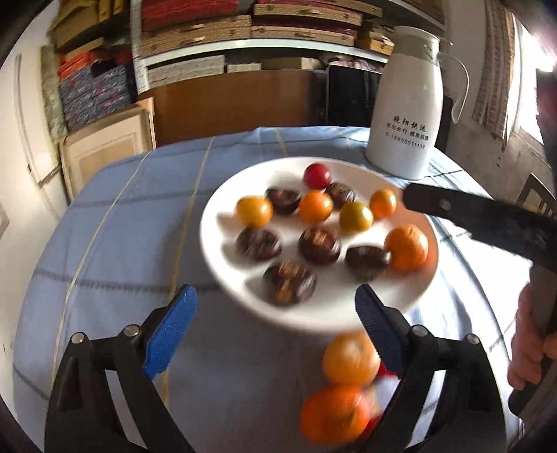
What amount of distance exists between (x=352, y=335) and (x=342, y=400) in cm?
4.7

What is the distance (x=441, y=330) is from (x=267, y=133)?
19.77 inches

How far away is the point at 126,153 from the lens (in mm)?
833

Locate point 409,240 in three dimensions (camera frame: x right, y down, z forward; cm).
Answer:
(12.3, 1.1, 16.8)

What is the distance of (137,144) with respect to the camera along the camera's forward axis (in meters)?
0.831

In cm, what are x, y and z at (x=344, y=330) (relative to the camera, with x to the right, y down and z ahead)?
(4.5, 6.7, 12.4)

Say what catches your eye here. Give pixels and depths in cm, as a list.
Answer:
- jug (404, 115): 27.8 cm
- plate (223, 223): 22.3 cm

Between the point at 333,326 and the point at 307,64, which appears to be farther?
the point at 307,64

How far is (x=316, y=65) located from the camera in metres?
0.907

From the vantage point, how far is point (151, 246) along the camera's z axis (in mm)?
226

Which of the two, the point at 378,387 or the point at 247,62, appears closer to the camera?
the point at 378,387

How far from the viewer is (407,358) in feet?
0.185

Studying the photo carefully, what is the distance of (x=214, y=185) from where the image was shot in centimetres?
31.7

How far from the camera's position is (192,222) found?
0.256m

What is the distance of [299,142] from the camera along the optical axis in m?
0.440

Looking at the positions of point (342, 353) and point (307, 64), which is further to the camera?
point (307, 64)

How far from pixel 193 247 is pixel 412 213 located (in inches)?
10.50

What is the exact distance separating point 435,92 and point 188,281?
1.544 feet
